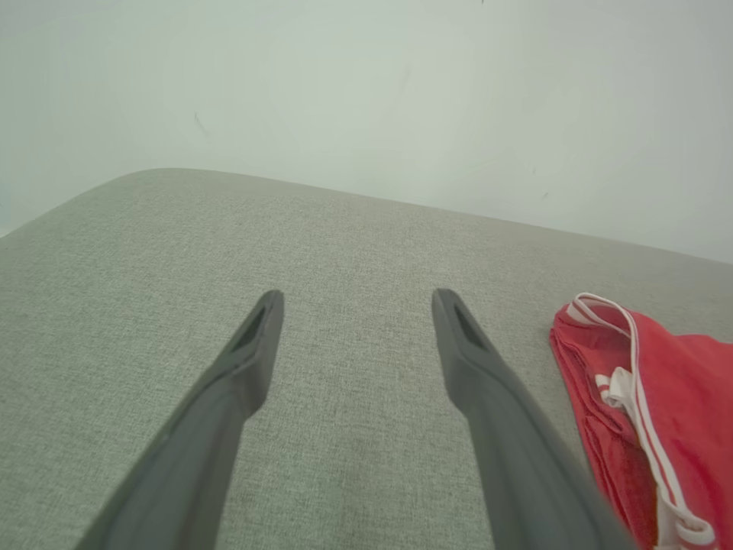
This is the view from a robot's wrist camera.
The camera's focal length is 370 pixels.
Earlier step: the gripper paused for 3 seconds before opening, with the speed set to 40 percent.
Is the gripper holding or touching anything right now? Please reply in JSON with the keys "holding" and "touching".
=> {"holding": null, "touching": null}
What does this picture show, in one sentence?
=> It shows an open, empty gripper above a grey-green surface, with a red and white cloth item lying off to the right.
Given pixel (14, 56) and the garment at (704, 406), return the one farther from the camera.
=> pixel (14, 56)
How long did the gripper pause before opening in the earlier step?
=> 3 seconds
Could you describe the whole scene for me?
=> Two grey gripper fingers reach over a wide grey-green surface with a fine woven look, with nothing between them. On the right lies a folded or bunched red cloth item with white striped trim, partly cut off by the edge of the photo. A plain pale wall fills the background.
distance from camera to pixel (389, 286)?
=> 28.5cm
